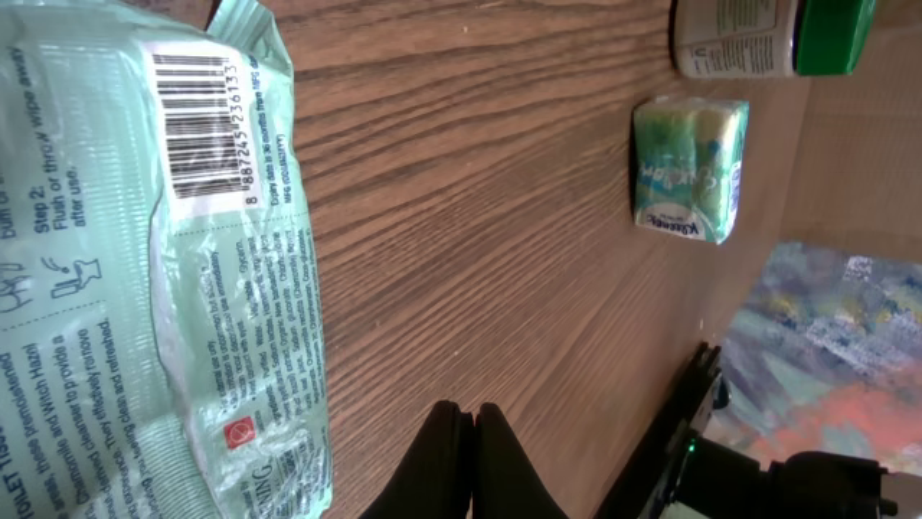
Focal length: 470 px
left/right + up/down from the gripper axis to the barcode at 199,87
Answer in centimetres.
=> Left by 4.4 cm; up by 6.4 cm
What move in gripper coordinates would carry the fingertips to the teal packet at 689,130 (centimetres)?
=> Right by 11.5 cm; up by 2.8 cm; forward by 17.0 cm
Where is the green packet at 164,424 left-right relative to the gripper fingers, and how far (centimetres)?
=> Left by 5.1 cm
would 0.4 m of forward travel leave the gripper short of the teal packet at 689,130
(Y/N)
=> N
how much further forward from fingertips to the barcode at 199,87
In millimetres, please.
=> About 13 mm
